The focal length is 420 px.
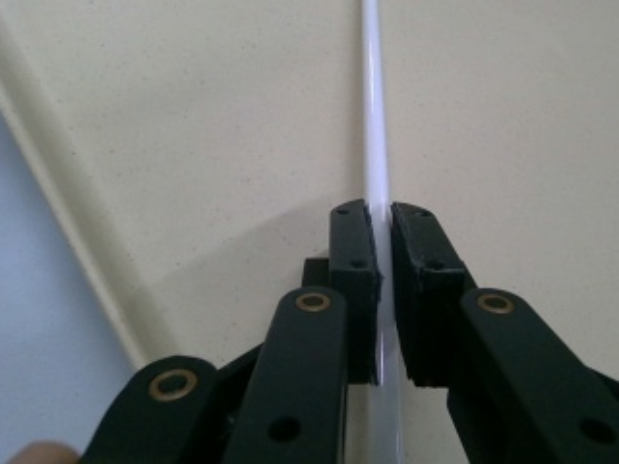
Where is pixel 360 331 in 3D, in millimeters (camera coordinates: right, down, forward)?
(9, 18, 76)

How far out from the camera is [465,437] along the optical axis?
67 millimetres

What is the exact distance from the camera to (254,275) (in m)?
0.102

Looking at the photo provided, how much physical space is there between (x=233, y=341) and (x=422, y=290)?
0.150 feet

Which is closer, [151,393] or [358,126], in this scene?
[151,393]

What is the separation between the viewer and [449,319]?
2.89 inches

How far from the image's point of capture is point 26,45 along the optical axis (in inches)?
4.42

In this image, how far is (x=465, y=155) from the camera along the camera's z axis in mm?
130

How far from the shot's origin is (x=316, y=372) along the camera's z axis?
56 millimetres

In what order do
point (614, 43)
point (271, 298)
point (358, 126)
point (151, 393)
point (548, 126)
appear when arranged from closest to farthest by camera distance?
point (151, 393) < point (271, 298) < point (358, 126) < point (548, 126) < point (614, 43)

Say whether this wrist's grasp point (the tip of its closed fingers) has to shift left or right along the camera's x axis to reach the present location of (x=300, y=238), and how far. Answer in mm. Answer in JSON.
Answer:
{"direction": "left", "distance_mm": 20}

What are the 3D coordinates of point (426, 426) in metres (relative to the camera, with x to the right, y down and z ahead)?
(0.027, 0.045, 0.096)

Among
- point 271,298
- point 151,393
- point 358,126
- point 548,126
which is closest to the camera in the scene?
point 151,393

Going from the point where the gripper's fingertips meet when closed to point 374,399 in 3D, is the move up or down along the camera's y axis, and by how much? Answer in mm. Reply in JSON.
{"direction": "down", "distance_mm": 29}

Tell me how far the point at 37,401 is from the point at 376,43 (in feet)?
0.437

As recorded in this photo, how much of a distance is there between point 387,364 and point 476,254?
49 millimetres

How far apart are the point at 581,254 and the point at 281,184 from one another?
0.319 ft

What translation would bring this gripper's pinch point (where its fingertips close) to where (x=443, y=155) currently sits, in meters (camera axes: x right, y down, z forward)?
(0.024, -0.030, 0.016)

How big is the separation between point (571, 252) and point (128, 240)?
0.128 m

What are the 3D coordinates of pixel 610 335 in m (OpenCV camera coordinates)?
(0.091, 0.031, 0.120)

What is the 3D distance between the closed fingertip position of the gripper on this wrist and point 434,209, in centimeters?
2.4

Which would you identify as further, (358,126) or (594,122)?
(594,122)

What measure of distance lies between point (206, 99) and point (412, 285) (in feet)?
0.251

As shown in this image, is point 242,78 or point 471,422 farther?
point 242,78

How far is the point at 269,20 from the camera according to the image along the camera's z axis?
0.131m

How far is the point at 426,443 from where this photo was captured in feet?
0.314

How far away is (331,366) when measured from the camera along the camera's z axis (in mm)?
57
